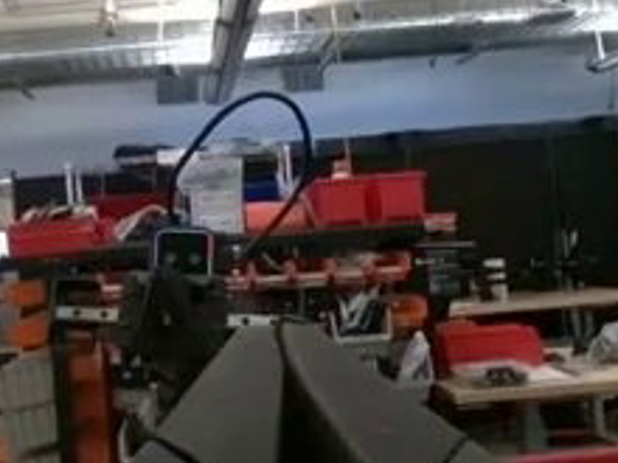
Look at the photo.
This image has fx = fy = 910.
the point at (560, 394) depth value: 2.46 meters
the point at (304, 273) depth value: 2.56 meters
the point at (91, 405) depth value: 2.83 meters
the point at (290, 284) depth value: 2.55 meters
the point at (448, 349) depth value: 2.75 meters
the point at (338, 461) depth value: 0.08 meters
